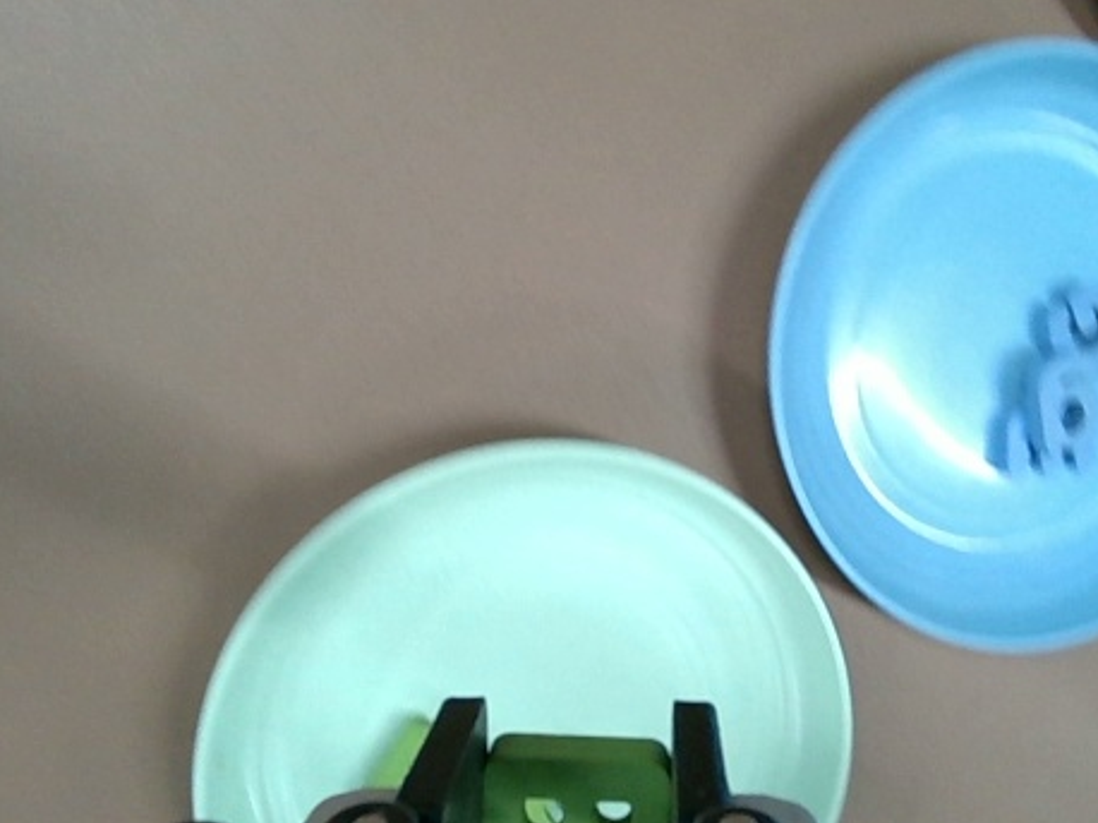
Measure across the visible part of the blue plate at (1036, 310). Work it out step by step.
True span ~ 19.7 cm
Edges: (1032, 41), (1032, 649)
Span in the image = 649 - 41 = 608 px
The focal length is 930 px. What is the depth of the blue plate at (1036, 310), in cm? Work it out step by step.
Distance from the camera = focal length * true span / span in the image = 930 * 19.7 / 608 = 30.1 cm
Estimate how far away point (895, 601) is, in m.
0.303
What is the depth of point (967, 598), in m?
0.318
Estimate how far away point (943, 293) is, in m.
0.309
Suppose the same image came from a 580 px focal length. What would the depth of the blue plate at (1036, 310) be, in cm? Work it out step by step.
Distance from the camera = focal length * true span / span in the image = 580 * 19.7 / 608 = 18.8 cm
